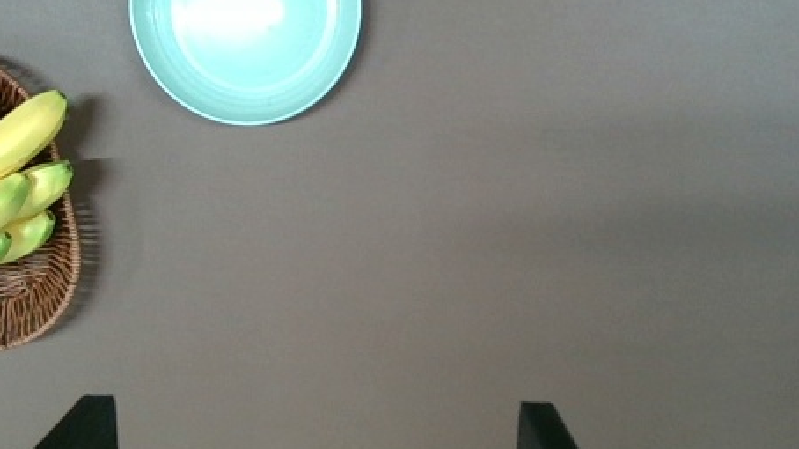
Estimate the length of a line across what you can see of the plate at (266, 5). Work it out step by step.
True span ≈ 19.8 cm
Endpoints: (129, 5), (359, 5)
Span in the image = 359 − 129 = 230 px
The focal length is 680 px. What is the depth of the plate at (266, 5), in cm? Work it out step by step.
Distance = focal length × true span / span in the image = 680 × 19.8 / 230 = 58.5 cm
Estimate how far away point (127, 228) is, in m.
0.64
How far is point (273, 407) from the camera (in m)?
0.67
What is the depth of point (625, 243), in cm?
63.2
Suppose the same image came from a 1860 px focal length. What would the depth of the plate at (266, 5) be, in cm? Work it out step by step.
Distance = focal length × true span / span in the image = 1860 × 19.8 / 230 = 160.1 cm
